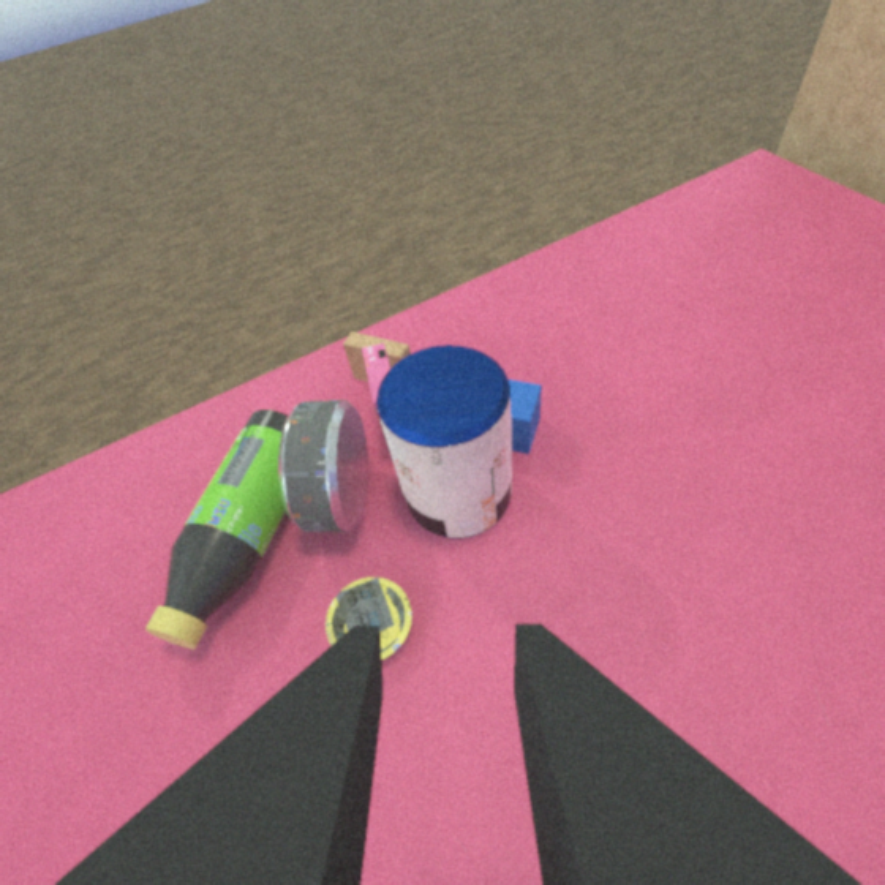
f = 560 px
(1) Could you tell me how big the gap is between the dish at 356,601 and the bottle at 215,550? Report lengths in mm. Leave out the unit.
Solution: 55
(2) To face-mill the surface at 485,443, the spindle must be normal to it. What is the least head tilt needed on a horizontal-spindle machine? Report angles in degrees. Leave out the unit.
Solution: 0
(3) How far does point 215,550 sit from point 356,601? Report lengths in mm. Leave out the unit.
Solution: 89
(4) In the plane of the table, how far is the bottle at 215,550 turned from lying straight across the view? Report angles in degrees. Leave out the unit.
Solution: 74
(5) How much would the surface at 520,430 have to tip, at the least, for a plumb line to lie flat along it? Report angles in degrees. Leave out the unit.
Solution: 0
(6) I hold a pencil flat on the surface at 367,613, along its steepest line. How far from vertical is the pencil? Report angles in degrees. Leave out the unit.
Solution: 90
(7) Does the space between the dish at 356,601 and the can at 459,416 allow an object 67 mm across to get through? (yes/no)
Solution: No
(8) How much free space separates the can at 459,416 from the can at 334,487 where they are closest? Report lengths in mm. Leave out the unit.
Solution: 28
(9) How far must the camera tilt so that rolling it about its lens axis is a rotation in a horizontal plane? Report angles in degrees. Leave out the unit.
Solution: 37
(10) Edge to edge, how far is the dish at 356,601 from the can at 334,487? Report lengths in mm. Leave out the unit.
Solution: 31
